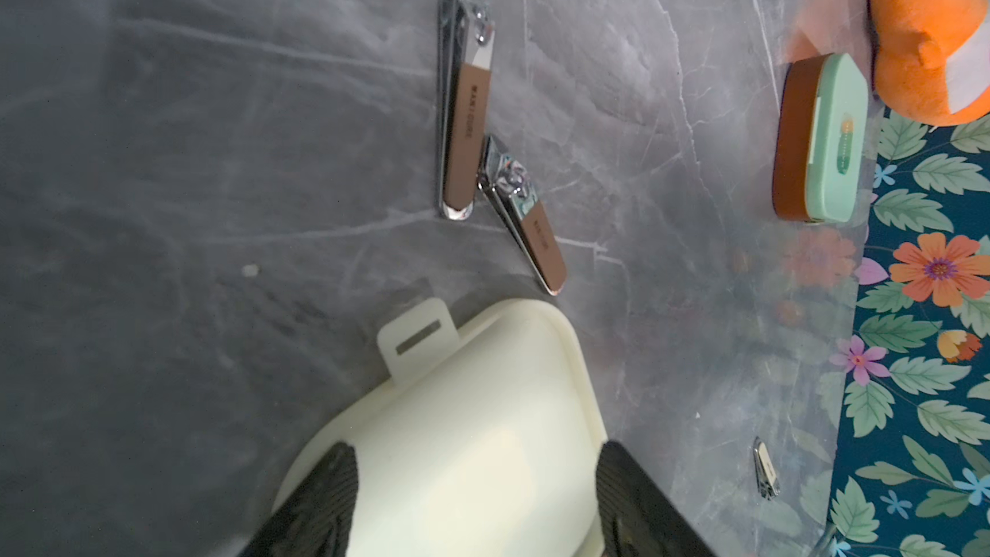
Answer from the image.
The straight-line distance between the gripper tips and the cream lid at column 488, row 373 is 3.4 centimetres.
